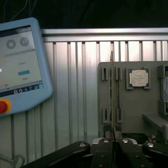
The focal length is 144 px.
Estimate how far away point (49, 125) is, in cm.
39.2
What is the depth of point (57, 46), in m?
0.39
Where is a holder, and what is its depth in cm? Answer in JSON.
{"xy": [133, 110], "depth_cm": 39.0}
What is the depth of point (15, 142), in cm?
38.9
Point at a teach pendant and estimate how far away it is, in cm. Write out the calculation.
Position in the image: (12, 65)
Edge pixels: (3, 23), (21, 111)
Apparent span = √((21 - 3)² + (111 - 23)²) = 90 px
True span ≈ 22.8 cm
Depth = focal length × true span / apparent span = 144 × 22.8 / 90 = 36.5 cm
